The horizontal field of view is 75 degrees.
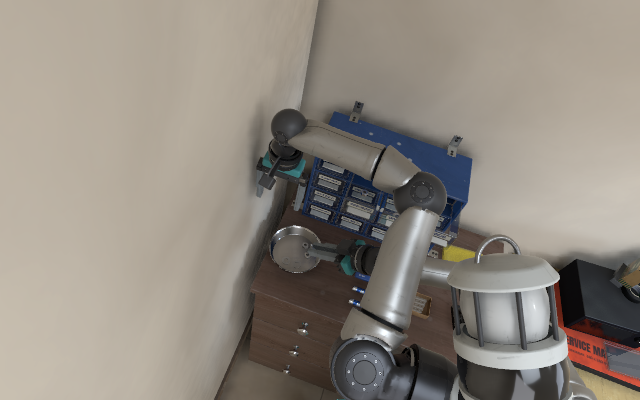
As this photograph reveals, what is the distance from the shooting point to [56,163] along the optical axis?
0.300 m

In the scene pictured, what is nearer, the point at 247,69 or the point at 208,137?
the point at 208,137

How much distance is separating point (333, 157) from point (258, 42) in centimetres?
22.6

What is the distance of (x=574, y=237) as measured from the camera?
1.271 metres

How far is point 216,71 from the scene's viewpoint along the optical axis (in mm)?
524

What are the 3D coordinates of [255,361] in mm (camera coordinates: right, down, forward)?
(-263, 657, 1702)

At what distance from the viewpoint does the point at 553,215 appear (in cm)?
123.0

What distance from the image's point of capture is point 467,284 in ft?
1.684

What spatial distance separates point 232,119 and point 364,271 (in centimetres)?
47.4

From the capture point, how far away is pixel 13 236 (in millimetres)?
284

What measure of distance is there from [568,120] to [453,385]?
0.707m

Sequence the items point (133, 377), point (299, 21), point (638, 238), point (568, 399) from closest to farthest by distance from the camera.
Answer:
point (568, 399), point (133, 377), point (299, 21), point (638, 238)

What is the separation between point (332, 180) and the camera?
1131 mm

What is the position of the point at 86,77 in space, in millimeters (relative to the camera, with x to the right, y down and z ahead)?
(-167, -88, 300)

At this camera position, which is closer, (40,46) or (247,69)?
(40,46)

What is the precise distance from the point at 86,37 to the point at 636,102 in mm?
1058

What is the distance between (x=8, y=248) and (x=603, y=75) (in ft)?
3.463

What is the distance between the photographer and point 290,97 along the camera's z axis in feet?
3.362

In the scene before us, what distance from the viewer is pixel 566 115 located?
0.981 m

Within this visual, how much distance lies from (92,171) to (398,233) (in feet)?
1.522

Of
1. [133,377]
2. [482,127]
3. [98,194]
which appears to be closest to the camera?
[98,194]

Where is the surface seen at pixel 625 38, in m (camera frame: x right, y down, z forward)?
(0.601, -0.318, 0.822)

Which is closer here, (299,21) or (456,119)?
(299,21)
